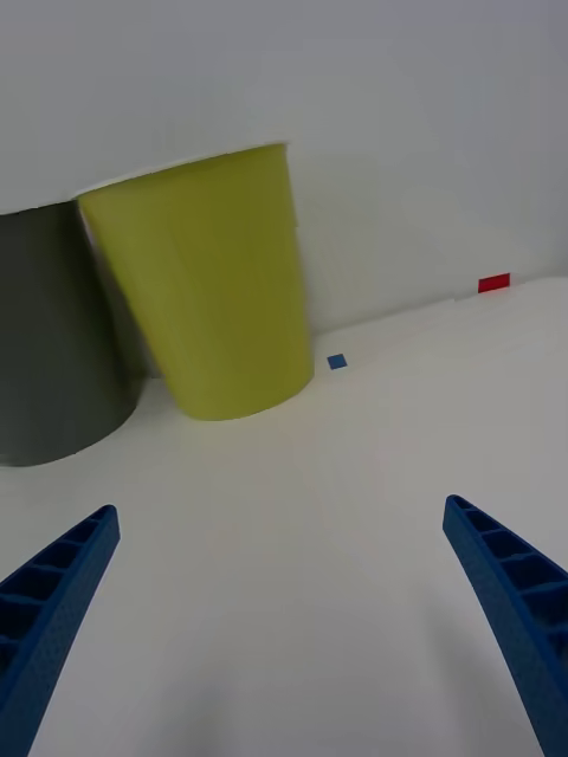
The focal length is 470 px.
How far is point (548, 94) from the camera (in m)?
0.52
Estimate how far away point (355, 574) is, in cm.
25.6
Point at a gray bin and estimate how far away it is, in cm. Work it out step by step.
Pixel: (64, 371)
Edges: (69, 204), (69, 454)
Size in the image = 454 - 204 = 250 px
True size ≈ 24.1 cm
Depth = focal length · true size / size in the image = 470 · 24.1 / 250 = 45.3 cm
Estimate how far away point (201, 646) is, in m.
0.24
